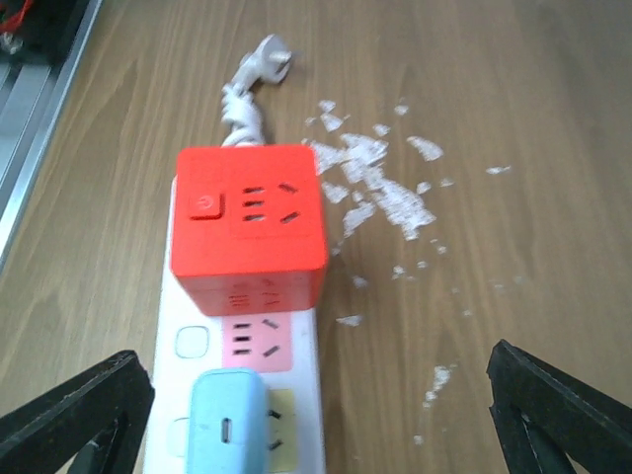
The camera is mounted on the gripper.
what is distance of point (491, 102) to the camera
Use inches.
The estimated depth of point (491, 102) from the camera is 12.2 in.
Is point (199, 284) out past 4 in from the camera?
yes
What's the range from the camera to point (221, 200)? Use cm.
Along the camera's viewing axis, point (221, 200) is 15.4 cm out.
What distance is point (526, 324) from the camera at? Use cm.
In camera coordinates, point (526, 324) has a depth of 23.2 cm.
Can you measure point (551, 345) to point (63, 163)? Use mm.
A straight line from point (551, 345) to point (63, 163) would be 337 mm long.
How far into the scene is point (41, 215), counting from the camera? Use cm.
The z-distance from the camera to point (41, 215) is 24.6 cm.
